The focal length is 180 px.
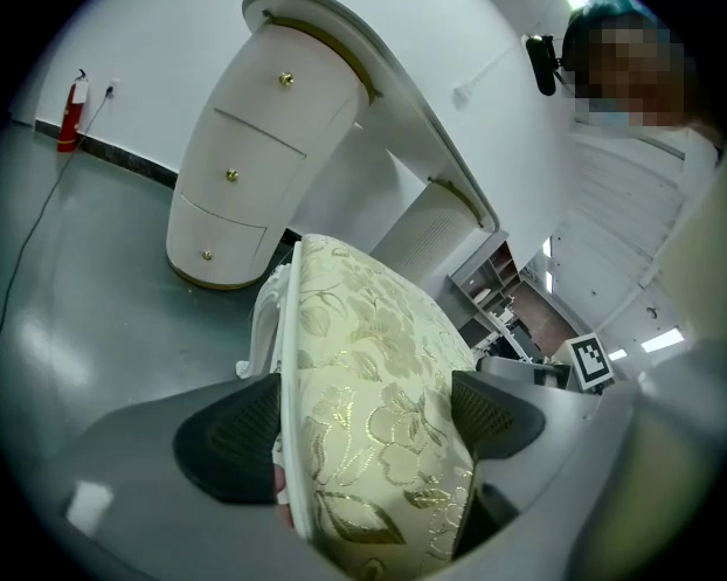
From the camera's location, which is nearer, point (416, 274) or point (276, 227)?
point (276, 227)

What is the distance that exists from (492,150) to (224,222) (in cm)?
153.6

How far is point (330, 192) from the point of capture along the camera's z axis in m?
0.876

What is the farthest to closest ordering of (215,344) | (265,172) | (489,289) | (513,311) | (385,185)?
(513,311)
(489,289)
(385,185)
(215,344)
(265,172)

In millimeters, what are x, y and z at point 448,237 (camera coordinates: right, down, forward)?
(349, -217, 667)

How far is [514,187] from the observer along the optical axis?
3.450 feet

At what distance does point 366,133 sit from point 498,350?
15.982ft

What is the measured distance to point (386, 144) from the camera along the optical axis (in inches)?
27.99

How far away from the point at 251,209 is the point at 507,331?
15.242ft

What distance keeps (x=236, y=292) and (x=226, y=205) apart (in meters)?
0.328

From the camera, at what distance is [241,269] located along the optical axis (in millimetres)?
507

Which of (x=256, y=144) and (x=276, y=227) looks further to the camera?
(x=276, y=227)

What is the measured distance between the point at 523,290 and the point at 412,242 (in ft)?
16.255

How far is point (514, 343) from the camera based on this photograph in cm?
300.2

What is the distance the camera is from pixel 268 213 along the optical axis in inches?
16.85

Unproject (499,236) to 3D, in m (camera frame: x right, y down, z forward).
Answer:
(1.189, -0.471, 1.276)

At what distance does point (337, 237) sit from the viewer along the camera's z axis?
1063 millimetres

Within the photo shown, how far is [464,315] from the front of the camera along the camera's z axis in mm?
1326

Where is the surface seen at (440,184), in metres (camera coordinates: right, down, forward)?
(0.312, -0.436, 0.621)

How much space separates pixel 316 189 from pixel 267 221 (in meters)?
0.528

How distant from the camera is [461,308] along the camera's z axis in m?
1.371

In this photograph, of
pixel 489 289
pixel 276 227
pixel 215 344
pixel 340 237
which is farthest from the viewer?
pixel 489 289

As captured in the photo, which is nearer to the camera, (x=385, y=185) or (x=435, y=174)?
(x=435, y=174)
